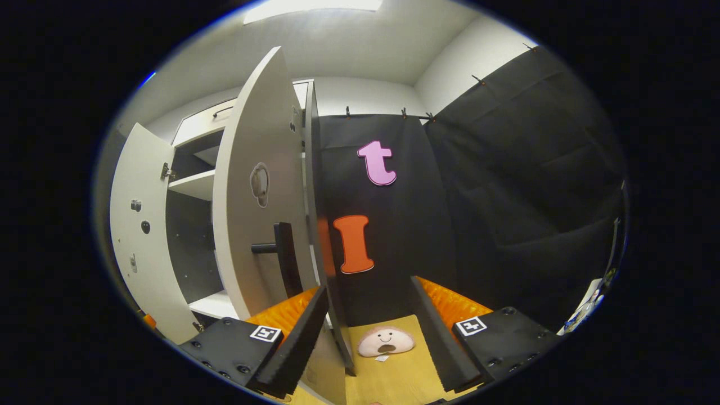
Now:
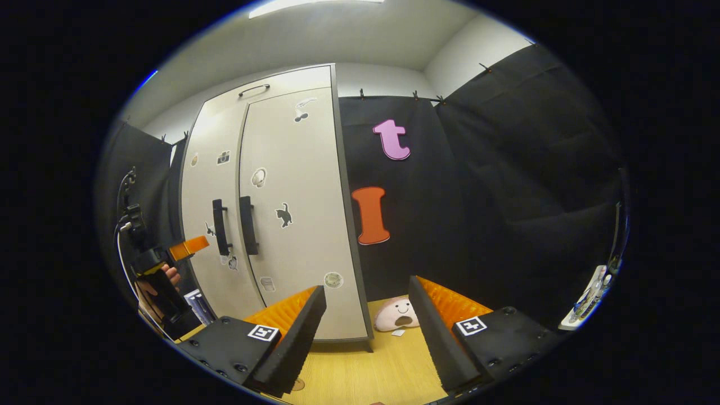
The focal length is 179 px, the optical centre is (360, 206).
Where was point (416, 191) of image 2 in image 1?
[402, 218]
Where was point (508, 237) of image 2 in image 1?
[501, 263]
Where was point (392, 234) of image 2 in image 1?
[376, 263]
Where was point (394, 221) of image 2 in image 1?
[378, 250]
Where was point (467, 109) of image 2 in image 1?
[457, 127]
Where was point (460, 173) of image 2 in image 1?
[450, 196]
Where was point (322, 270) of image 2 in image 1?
hidden
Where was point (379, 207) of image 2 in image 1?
[363, 235]
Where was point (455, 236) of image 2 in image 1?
[444, 263]
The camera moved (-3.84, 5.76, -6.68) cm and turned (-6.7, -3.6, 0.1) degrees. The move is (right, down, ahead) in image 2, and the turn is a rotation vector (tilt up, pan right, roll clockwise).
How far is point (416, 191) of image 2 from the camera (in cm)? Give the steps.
Same point in image 1: (402, 218)
Lens distortion: small
Corrected for the turn = (402, 218) rotated by (6.7, 3.6, -0.1) degrees = (414, 197)
Shift in y = 197 - 191 = 6 px, too small to triangulate
Depth by eye ≈ 97.8 cm
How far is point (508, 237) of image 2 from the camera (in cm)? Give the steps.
Same point in image 1: (501, 263)
Lens distortion: too large to triangulate
Depth by eye ≈ 72.5 cm
